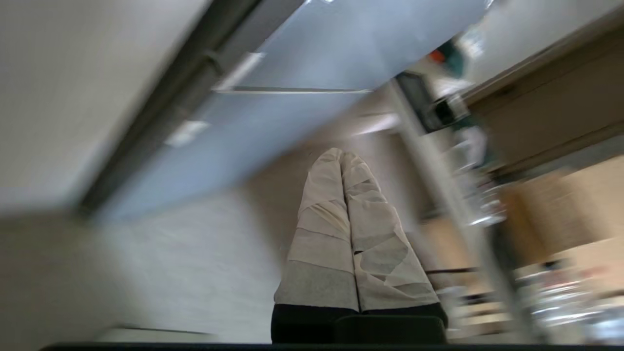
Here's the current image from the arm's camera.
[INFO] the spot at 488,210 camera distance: 39 in
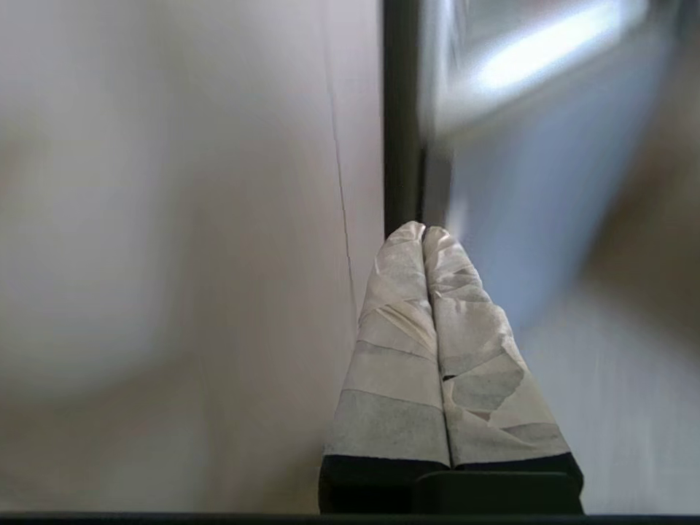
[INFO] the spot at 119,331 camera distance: 18 in
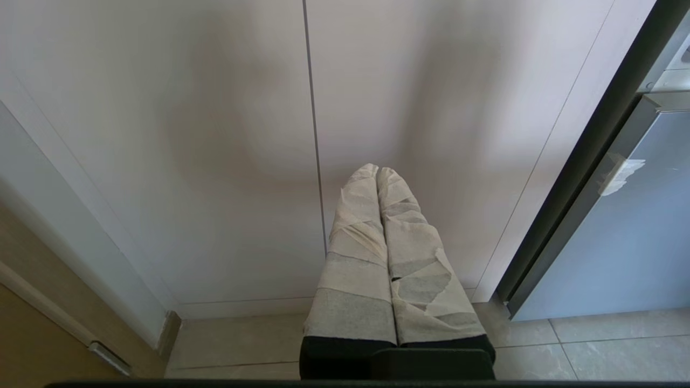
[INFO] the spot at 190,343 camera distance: 43 in
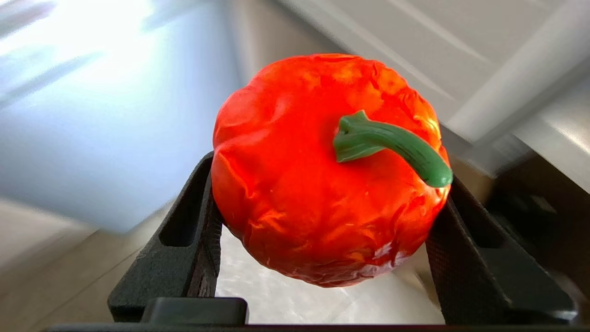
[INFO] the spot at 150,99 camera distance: 27 in
